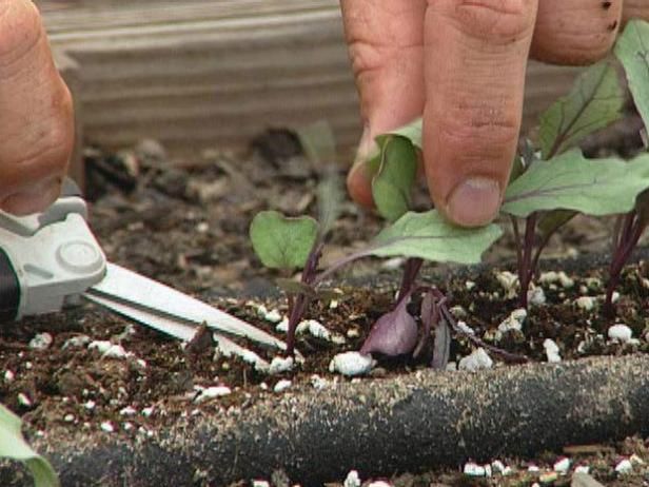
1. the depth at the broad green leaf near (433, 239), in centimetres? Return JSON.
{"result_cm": 47.4}
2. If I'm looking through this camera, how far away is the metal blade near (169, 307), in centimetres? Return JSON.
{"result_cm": 50.9}
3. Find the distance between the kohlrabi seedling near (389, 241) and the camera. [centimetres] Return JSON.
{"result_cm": 47.9}
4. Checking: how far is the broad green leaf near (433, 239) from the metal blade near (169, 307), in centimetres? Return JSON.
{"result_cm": 6.7}
